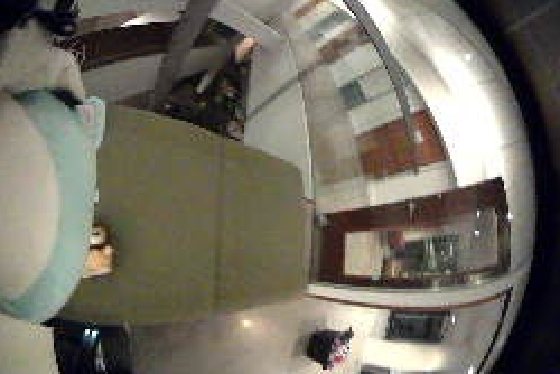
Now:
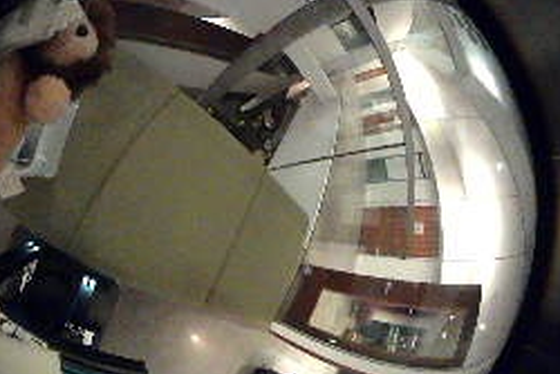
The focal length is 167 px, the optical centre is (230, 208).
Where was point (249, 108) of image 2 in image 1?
[206, 87]
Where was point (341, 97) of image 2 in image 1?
[289, 39]
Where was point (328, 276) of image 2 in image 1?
[346, 218]
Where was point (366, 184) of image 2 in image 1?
[347, 112]
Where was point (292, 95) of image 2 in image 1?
[241, 56]
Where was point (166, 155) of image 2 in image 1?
[100, 173]
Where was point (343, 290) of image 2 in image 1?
[366, 226]
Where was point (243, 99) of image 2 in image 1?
[193, 82]
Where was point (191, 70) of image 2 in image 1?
[131, 78]
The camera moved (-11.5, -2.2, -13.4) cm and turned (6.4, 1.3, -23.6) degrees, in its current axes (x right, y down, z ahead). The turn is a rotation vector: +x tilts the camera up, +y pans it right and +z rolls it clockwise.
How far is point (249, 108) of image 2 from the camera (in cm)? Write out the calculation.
Same point in image 1: (206, 87)
Lens distortion: too large to triangulate
Depth by eye ~ 586.0 cm
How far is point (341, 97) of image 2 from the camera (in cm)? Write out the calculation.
Same point in image 1: (289, 39)
Lens distortion: too large to triangulate
Depth by eye ~ 369.9 cm
